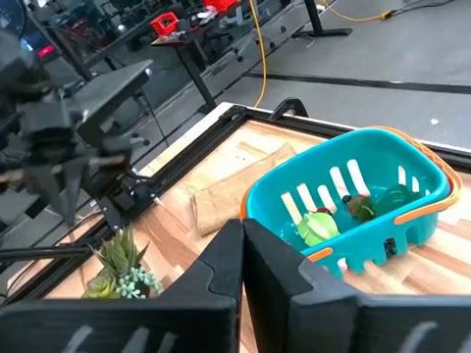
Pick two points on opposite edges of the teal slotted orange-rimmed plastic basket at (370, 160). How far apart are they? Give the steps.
True size ≈ 18.8 cm
Edge pixels: (293, 156), (426, 239)
Size in pixels = sqrt((426 - 293)^2 + (239 - 156)^2) = 157 px
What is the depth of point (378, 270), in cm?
38.5
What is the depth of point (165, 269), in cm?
57.1
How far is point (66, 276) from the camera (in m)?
0.699
